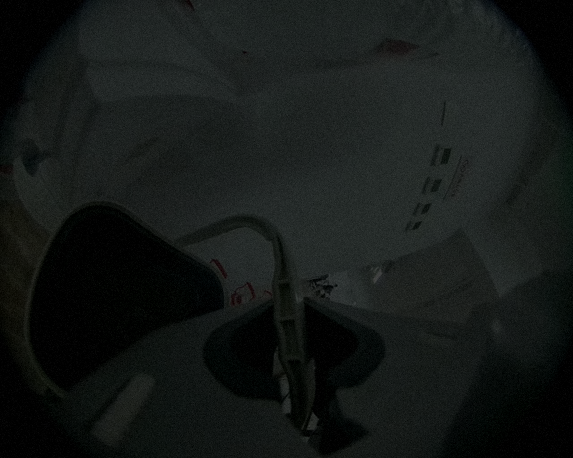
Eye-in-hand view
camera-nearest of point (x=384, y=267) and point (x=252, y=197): point (x=252, y=197)
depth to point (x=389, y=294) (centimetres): 393.0
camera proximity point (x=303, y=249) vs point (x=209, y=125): point (x=209, y=125)
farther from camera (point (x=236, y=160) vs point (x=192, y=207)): point (x=192, y=207)
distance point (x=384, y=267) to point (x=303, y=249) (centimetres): 413.6
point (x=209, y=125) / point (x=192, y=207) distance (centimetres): 29.2
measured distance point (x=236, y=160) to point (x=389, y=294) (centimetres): 582.4
